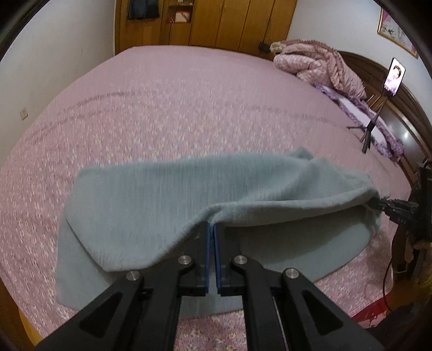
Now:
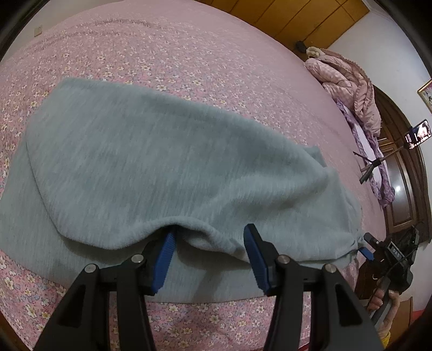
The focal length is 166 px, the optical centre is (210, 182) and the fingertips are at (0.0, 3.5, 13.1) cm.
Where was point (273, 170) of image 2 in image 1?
[261, 184]
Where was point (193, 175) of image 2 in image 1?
[199, 213]
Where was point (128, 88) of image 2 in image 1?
[131, 165]
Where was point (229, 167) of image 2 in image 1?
[226, 196]
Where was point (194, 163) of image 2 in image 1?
[198, 205]
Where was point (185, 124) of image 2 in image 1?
[181, 178]
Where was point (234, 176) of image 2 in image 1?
[233, 201]
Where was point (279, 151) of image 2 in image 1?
[260, 168]
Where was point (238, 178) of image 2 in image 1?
[236, 201]
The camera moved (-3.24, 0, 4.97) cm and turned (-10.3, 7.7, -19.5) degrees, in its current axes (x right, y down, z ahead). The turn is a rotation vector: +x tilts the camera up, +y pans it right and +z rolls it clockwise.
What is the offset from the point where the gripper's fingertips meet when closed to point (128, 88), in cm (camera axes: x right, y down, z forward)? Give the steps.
Match in image 1: (131, 165)
Lens distortion: too large to triangulate
Estimated depth: about 14.3 cm
Right of the camera: about -8.9 cm
Down from the camera: about -10.3 cm
From the fingertips = (right, down, depth) - fingertips = (-8.9, -10.3, 14.3) - (0.0, 3.5, 13.1) = (-8.9, -13.8, 1.2) cm
Would the fingertips close on that exact spot? no
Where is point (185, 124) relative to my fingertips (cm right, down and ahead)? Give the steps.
Match in image 1: (181, 178)
Lens distortion: too large to triangulate
Estimated depth: about 15.4 cm
Right of the camera: about -2.5 cm
Down from the camera: about -5.7 cm
From the fingertips = (right, down, depth) - fingertips = (-2.5, -5.7, 15.4) - (0.0, 3.5, 13.1) = (-2.5, -9.2, 2.3) cm
Would the fingertips close on that exact spot? no
